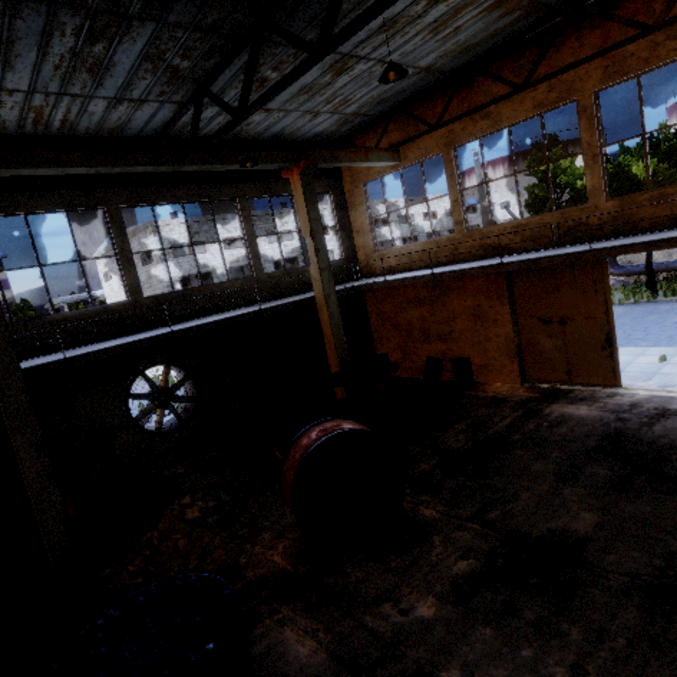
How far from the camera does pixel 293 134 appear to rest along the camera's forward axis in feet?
52.0

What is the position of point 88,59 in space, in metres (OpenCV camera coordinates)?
(-4.82, -5.39, 8.80)

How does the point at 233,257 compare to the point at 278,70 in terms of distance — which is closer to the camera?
the point at 278,70

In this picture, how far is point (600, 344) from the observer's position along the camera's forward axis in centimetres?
1260

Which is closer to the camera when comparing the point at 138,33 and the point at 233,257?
the point at 138,33

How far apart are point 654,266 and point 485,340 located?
20.7 meters

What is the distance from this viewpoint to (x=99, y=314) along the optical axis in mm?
12421

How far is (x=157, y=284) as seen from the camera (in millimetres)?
37473

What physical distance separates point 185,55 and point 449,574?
1081 cm

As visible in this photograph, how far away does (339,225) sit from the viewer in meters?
17.8

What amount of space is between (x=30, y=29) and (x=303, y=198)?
22.7 ft

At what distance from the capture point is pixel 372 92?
13.6 m

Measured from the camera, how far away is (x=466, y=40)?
11588 mm

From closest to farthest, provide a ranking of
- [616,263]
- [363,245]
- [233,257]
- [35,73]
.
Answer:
[35,73] → [363,245] → [616,263] → [233,257]

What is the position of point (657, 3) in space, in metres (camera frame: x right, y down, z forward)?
(6.78, -7.12, 9.64)

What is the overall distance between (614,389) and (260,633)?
10.9 m

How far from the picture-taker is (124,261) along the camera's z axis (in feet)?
42.1

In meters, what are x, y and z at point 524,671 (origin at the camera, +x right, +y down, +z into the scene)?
(2.06, 3.69, 5.12)

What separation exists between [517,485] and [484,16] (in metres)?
10.4

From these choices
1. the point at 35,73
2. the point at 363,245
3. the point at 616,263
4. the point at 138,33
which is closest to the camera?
the point at 138,33

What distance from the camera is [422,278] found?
13.2 m

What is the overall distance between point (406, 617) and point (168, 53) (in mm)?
10871
